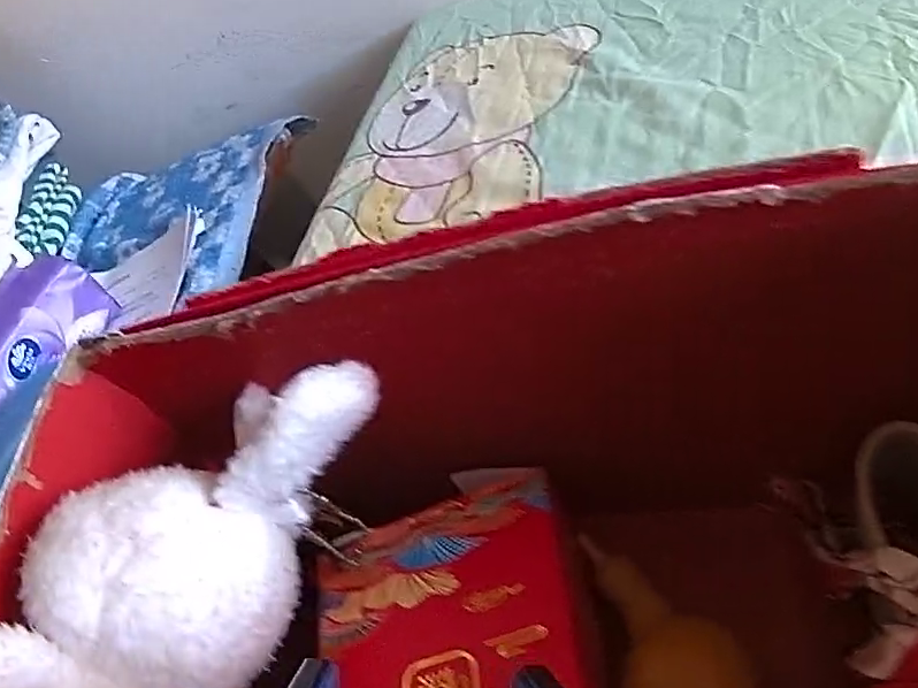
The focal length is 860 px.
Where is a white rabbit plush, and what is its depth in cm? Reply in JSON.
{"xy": [159, 582], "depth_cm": 20.7}
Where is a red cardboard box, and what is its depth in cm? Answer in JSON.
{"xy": [459, 593], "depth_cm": 24.7}
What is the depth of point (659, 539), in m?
0.26
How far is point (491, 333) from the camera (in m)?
0.22
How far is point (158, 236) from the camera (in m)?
0.64
